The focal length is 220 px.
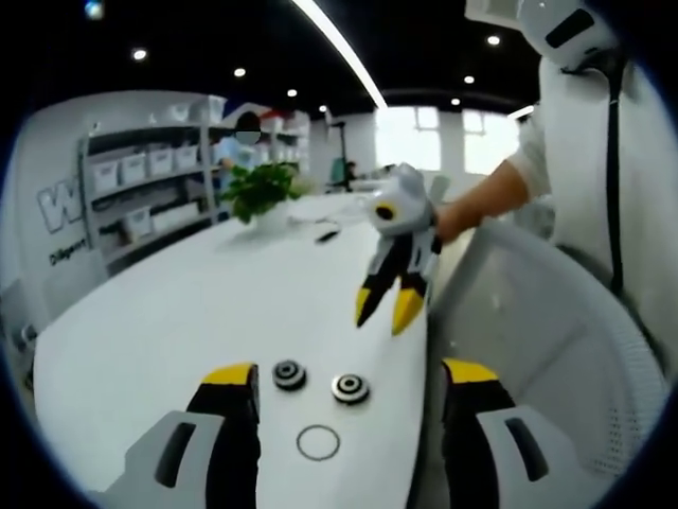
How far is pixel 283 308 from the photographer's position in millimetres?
413

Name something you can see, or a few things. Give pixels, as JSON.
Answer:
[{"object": "ring", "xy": [318, 441]}]

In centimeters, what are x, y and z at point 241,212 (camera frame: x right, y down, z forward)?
(-41.5, -19.2, 81.8)

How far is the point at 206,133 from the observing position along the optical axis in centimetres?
190.5

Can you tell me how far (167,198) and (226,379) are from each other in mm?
3071

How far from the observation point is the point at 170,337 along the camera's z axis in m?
0.315

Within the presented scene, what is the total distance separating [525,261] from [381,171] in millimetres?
4497

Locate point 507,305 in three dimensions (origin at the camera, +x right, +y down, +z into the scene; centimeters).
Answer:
(18.8, 5.2, 20.6)

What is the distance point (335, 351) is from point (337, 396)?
0.089 m

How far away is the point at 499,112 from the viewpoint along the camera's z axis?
11.682 ft

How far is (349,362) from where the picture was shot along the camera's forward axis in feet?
0.935

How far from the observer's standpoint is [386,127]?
4740 mm

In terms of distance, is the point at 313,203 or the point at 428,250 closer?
the point at 428,250

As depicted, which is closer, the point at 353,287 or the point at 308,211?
the point at 353,287

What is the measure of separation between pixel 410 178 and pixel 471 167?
17.947 ft

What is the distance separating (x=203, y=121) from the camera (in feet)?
6.145

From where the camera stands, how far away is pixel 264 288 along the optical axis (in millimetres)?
486

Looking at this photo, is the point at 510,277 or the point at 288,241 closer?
the point at 510,277
